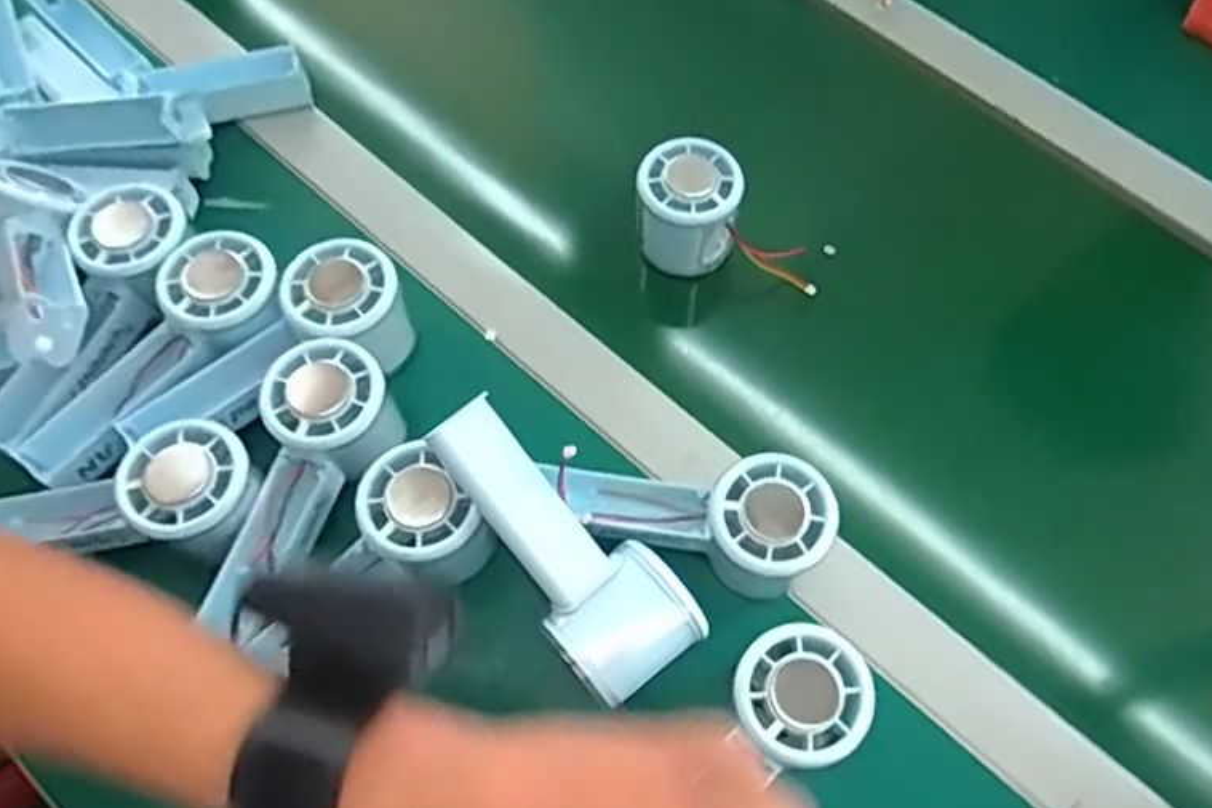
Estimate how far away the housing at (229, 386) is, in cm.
46.0
